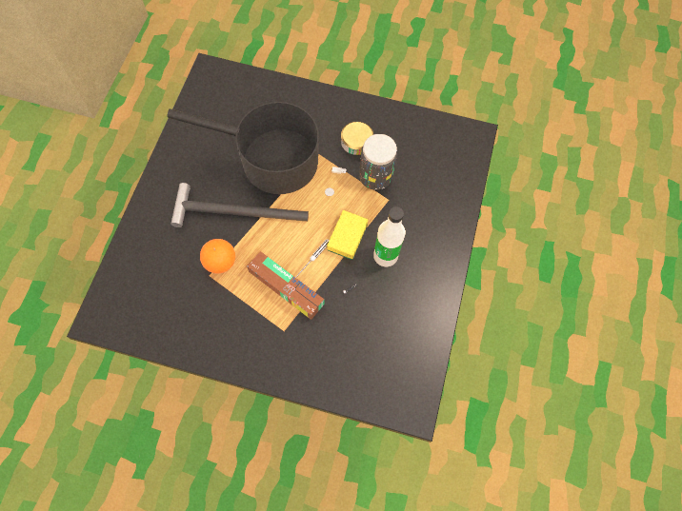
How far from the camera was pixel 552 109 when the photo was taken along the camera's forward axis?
244.0 centimetres

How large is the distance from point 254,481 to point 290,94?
3.944 feet

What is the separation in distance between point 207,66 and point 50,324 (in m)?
1.09

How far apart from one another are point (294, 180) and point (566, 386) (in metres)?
1.23

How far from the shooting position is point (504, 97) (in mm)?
2458

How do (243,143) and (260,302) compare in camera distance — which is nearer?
(260,302)

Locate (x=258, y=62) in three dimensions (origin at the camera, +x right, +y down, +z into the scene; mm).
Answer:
(-351, -823, 2497)

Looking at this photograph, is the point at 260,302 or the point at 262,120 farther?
the point at 262,120

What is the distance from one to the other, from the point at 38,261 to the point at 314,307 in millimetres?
1320

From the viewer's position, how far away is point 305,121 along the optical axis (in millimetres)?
1476

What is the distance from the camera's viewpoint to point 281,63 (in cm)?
249.8

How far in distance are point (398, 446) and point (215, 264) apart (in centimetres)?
96.6

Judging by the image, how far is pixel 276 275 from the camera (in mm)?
1357

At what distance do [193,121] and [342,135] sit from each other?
1.222 ft

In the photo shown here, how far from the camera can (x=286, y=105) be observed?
1455 millimetres

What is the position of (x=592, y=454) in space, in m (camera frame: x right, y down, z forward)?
(0.829, 0.655, 1.924)

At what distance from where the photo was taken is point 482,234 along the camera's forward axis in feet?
7.27

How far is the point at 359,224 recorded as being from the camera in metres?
1.42

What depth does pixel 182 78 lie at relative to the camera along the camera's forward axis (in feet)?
8.06

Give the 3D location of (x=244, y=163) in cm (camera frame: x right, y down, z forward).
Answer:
(-23.4, -22.3, 141.5)
